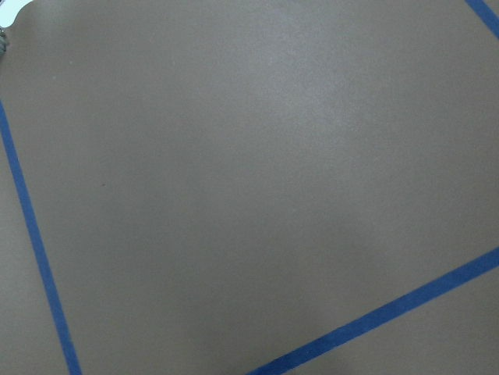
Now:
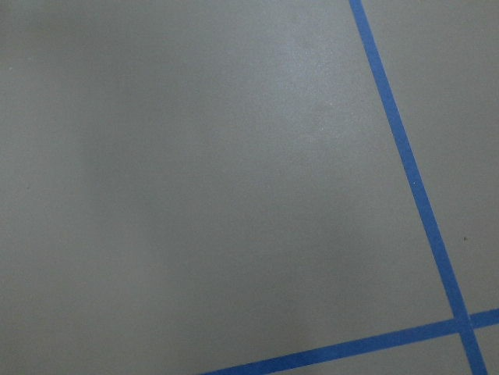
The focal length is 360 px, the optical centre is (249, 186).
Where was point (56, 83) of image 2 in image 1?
[102, 78]
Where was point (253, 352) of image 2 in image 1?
[400, 284]
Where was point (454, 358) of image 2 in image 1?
out of view
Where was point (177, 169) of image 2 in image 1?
[253, 122]
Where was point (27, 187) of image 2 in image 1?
[101, 186]
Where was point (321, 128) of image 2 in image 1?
[396, 36]
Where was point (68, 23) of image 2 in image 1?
[98, 20]
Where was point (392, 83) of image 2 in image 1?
out of view
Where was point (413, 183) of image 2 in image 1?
out of view
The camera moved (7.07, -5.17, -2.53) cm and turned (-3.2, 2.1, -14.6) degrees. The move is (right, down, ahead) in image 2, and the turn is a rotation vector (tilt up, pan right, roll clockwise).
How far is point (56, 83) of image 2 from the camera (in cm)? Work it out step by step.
Same point in image 1: (102, 78)
Lens distortion: small
Without the rotation = (102, 78) rotated by (3.2, -2.1, 14.6) degrees = (119, 17)
Shift in y = 17 - 83 = -66 px
Pixels from centre = 17 - 186 = -169 px
Depth = (focal length * move down - pixels from centre * move ahead) / shift = (360 * (-5.17) - (-169) * (-2.53)) / (-66) = (-1861.2 - 427.57) / (-66) = -2288.77 / (-66) = 34.7 cm
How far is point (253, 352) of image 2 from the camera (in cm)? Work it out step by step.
Same point in image 1: (400, 284)
Lens distortion: small
Without the rotation = (400, 284) rotated by (3.2, -2.1, 14.6) degrees = (357, 294)
Shift in x = 357 - 253 = 104 px
Pixels from centre = 357 - 249 = 108 px
Depth = (focal length * move right - pixels from centre * move ahead) / shift = (360 * 7.07 - 108 * (-2.53)) / 104 = (2545.2 - (-273.24)) / 104 = 2818.44 / 104 = 27.1 cm
